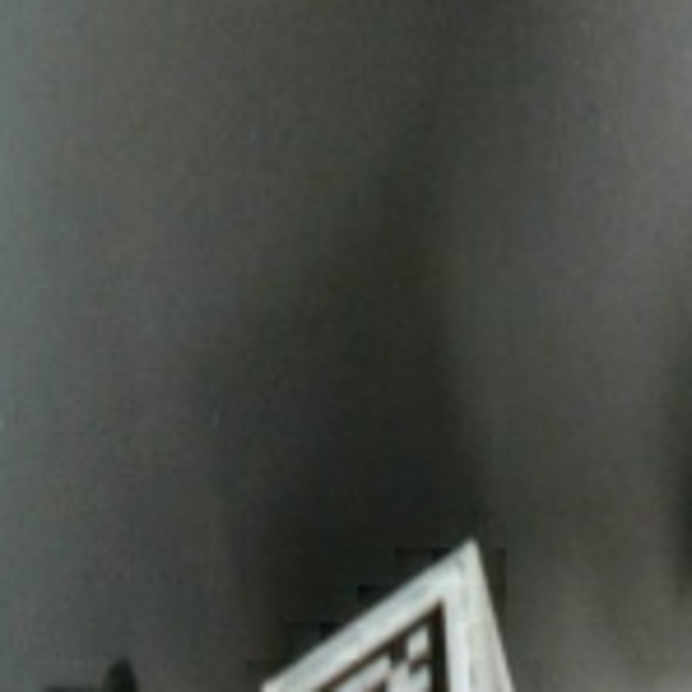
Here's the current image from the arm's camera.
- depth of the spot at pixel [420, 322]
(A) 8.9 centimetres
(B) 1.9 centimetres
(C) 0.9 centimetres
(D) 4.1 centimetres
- A
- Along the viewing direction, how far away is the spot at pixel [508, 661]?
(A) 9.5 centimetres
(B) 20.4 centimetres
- A
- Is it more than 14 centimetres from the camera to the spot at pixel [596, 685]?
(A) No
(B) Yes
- A
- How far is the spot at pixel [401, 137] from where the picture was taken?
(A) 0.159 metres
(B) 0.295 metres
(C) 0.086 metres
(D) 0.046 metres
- C
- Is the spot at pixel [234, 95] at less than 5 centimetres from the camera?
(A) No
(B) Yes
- A
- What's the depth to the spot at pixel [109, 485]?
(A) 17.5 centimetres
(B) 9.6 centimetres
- B
